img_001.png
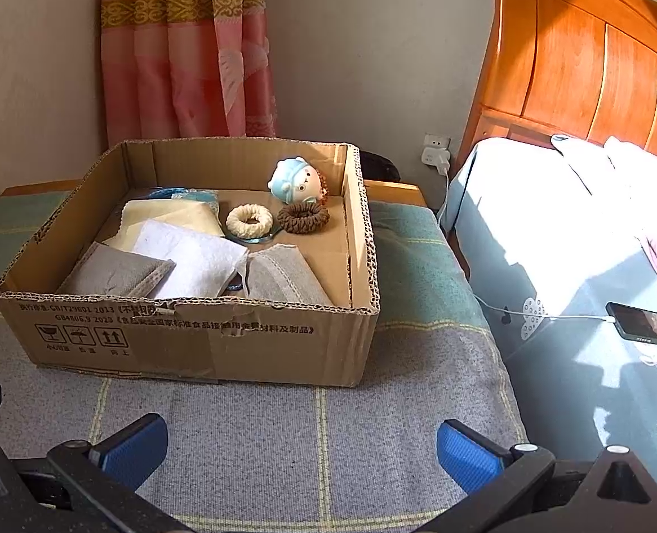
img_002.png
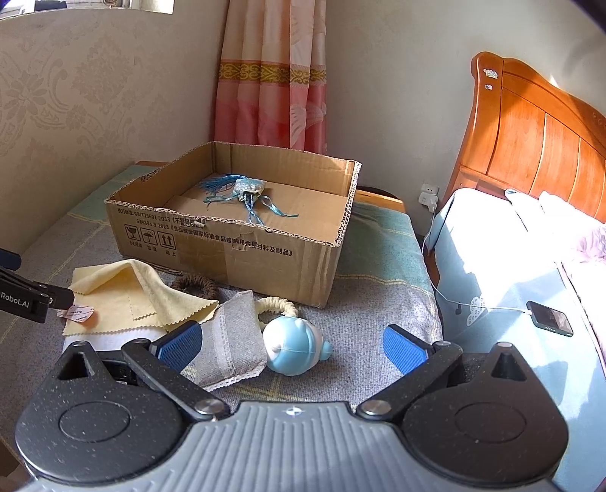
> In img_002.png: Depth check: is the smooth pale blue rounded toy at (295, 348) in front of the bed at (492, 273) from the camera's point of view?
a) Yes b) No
a)
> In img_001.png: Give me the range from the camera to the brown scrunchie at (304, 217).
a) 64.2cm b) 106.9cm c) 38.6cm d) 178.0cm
c)
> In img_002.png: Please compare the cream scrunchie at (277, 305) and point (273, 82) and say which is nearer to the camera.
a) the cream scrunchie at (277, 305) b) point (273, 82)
a)
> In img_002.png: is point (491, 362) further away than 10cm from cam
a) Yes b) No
b)
